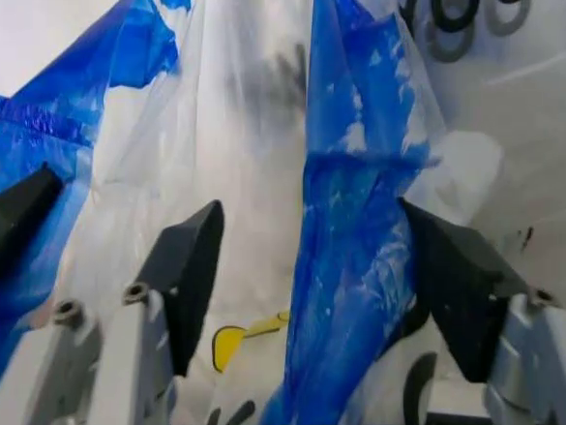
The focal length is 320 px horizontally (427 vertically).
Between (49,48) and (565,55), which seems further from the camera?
(49,48)

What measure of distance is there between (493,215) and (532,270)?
0.054 metres

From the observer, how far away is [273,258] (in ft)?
1.025

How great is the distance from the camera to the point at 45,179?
0.130m

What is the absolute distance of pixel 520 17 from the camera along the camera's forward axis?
0.605 feet

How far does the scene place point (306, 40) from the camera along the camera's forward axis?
0.723ft

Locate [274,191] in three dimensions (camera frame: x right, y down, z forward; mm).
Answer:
(-8, -14, 283)

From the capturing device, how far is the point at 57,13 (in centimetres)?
34.7

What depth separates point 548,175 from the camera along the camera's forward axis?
0.695ft

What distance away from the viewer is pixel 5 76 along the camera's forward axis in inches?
16.88

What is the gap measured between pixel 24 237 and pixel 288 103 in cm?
17.4

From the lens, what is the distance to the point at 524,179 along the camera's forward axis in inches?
8.45

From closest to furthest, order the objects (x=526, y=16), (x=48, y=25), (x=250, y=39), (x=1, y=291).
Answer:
1. (x=1, y=291)
2. (x=526, y=16)
3. (x=250, y=39)
4. (x=48, y=25)

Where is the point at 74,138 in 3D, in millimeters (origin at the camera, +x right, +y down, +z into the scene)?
(-94, -25, 138)

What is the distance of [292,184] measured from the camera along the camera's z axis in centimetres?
26.5

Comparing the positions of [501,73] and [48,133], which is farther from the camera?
[501,73]

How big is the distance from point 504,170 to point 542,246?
61 mm

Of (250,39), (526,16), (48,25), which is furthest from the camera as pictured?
(48,25)

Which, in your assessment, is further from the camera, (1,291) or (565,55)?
(565,55)

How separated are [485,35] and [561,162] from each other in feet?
0.275

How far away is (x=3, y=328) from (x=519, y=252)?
0.313m

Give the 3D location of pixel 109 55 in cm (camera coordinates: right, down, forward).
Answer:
(-8.4, -5.7, 14.9)
